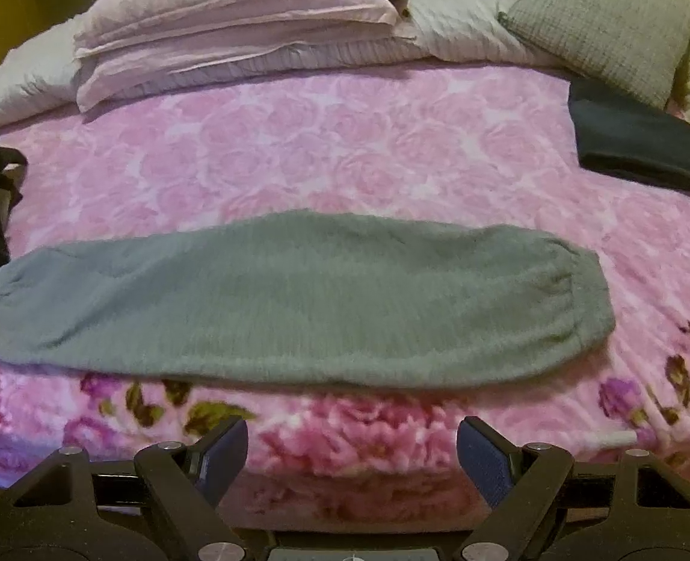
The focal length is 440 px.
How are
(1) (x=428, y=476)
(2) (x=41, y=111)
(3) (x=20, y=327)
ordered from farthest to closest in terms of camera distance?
(2) (x=41, y=111), (3) (x=20, y=327), (1) (x=428, y=476)

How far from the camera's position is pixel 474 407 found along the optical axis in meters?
0.440

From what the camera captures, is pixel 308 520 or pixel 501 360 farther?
pixel 308 520

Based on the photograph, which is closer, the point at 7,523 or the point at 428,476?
the point at 7,523

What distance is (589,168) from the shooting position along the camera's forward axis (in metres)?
0.668

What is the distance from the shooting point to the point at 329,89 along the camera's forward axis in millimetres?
841

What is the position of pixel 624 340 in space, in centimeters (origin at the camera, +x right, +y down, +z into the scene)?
(33.5, 6.8, 46.3)

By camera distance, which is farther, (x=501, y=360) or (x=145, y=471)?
(x=501, y=360)

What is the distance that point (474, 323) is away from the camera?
468 mm

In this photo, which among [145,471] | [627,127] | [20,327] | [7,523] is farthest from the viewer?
[627,127]

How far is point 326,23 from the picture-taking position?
802mm

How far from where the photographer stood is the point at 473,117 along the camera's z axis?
2.496 ft

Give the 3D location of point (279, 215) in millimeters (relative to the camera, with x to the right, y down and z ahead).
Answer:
(-83, -83, 568)

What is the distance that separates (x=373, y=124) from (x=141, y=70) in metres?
0.540

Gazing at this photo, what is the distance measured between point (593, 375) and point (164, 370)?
48.2cm

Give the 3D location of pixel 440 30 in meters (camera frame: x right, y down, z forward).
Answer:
(0.197, -0.527, 0.829)

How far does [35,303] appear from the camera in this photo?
0.534 metres

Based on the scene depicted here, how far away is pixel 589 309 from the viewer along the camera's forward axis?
0.435 meters

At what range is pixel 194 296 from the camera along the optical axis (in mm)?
523

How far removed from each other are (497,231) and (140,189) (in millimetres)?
568

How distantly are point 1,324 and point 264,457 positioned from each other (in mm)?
441

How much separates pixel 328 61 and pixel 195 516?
0.941 metres

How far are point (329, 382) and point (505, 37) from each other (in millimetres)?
819
